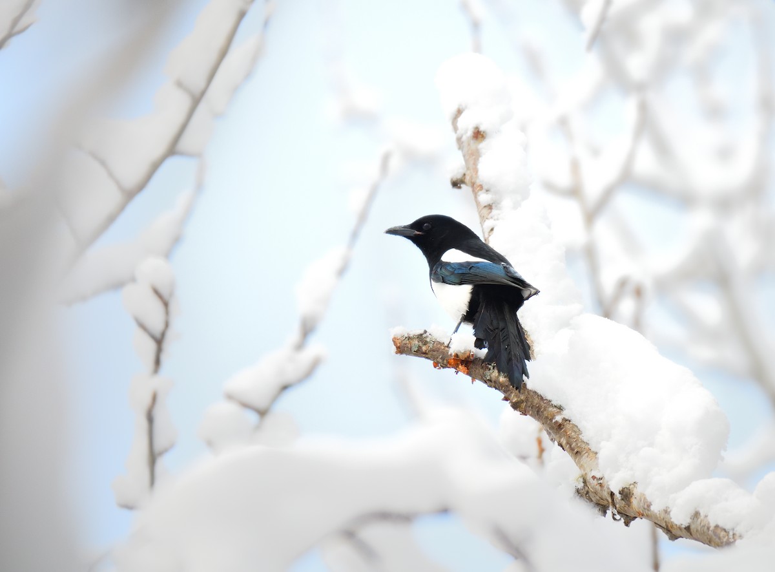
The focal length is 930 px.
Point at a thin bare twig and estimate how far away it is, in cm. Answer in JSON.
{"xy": [344, 267], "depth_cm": 126.6}
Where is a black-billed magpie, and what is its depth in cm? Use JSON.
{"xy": [475, 289], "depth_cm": 116.4}
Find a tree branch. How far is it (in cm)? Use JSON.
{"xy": [567, 441], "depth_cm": 93.3}
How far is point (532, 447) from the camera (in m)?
1.171
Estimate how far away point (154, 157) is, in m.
1.077
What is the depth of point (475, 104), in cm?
126.1
